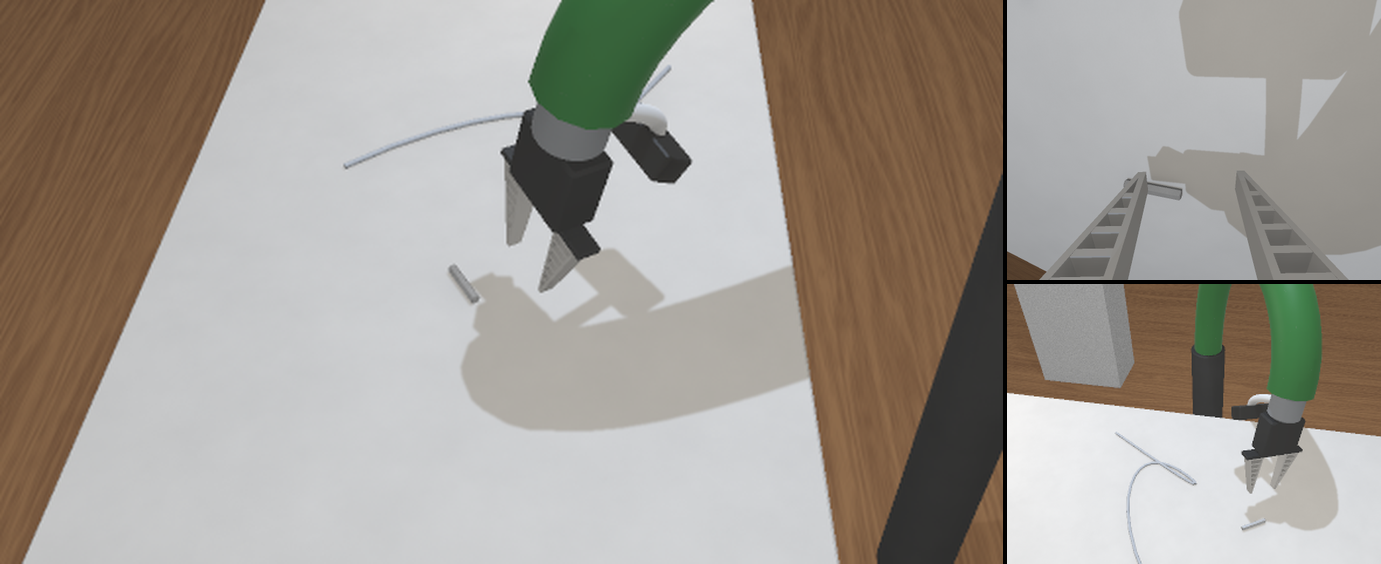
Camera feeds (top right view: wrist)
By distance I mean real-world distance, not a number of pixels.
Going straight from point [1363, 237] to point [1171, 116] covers 15.0 centimetres.
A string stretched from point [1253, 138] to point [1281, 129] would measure 1.6 centimetres.
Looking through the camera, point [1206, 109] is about 12.9 centimetres away.
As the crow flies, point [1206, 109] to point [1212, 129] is 1.3 centimetres.
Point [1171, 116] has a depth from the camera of 13.7 centimetres.
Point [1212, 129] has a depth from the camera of 13.6 centimetres.
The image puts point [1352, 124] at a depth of 11.6 centimetres.
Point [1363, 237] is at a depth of 15.6 centimetres.
